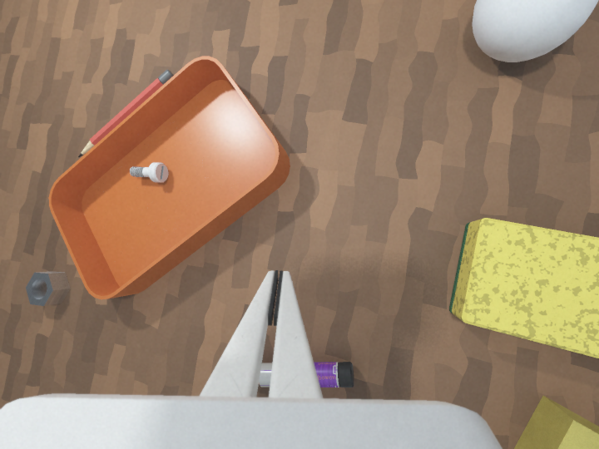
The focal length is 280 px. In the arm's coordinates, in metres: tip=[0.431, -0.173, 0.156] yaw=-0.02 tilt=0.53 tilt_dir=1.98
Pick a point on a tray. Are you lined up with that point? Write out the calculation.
Tray: pixel (196, 185)
Going straight down, the gripper lands at: (314, 265)
Error right in the image ≈ -0.114 m
Error up in the image ≈ 0.073 m
Image right, in the arm's axes = (cos(yaw), sin(yaw)) = (cos(-0.02), sin(-0.02)) = (1.000, -0.020)
Image up, in the arm's axes = (-sin(yaw), cos(yaw)) = (0.020, 1.000)
Move = error right × image right + error up × image up = -0.114 × (1.000, -0.020) + 0.073 × (0.020, 1.000) = (-0.113, 0.075) m
Goal = tip + move = (0.431, -0.173) + (-0.113, 0.075) = (0.318, -0.098) m
Length of the move = √((-0.113)² + 0.075²) = 0.136 m
Lined up (within 0.02 m)? 0.136 ≥ 0.02, so no
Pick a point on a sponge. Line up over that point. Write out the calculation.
Sponge: pixel (530, 283)
Going straight down, the gripper lands at: (314, 265)
Error right in the image ≈ 0.141 m
Error up in the image ≈ -0.005 m
Image right, in the arm's axes = (cos(yaw), sin(yaw)) = (cos(-0.02), sin(-0.02)) = (1.000, -0.020)
Image up, in the arm's axes = (-sin(yaw), cos(yaw)) = (0.020, 1.000)
Move = error right × image right + error up × image up = 0.141 × (1.000, -0.020) + (-0.005) × (0.020, 1.000) = (0.141, -0.008) m
Goal = tip + move = (0.431, -0.173) + (0.141, -0.008) = (0.572, -0.181) m
Length of the move = √(0.141² + (-0.008)²) = 0.141 m
Lined up before the move (within 0.02 m)? 0.141 ≥ 0.02, so no
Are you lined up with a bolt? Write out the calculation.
Bolt: pixel (153, 171)
Going straight down, the gripper lands at: (314, 265)
Error right in the image ≈ -0.148 m
Error up in the image ≈ 0.083 m
Image right, in the arm's axes = (cos(yaw), sin(yaw)) = (cos(-0.02), sin(-0.02)) = (1.000, -0.020)
Image up, in the arm's axes = (-sin(yaw), cos(yaw)) = (0.020, 1.000)
Move = error right × image right + error up × image up = -0.148 × (1.000, -0.020) + 0.083 × (0.020, 1.000) = (-0.146, 0.086) m
Goal = tip + move = (0.431, -0.173) + (-0.146, 0.086) = (0.285, -0.087) m
Length of the move = √((-0.146)² + 0.086²) = 0.169 m
Lined up (within 0.02 m)? 0.169 ≥ 0.02, so no
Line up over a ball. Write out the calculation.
Ball: pixel (527, 26)
Going straight down, the gripper lands at: (314, 265)
Error right in the image ≈ 0.139 m
Error up in the image ≈ 0.152 m
Image right, in the arm's axes = (cos(yaw), sin(yaw)) = (cos(-0.02), sin(-0.02)) = (1.000, -0.020)
Image up, in the arm's axes = (-sin(yaw), cos(yaw)) = (0.020, 1.000)
Move = error right × image right + error up × image up = 0.139 × (1.000, -0.020) + 0.152 × (0.020, 1.000) = (0.142, 0.149) m
Goal = tip + move = (0.431, -0.173) + (0.142, 0.149) = (0.573, -0.024) m
Length of the move = √(0.142² + 0.149²) = 0.206 m
Lined up before the move (within 0.02 m)? 0.206 ≥ 0.02, so no
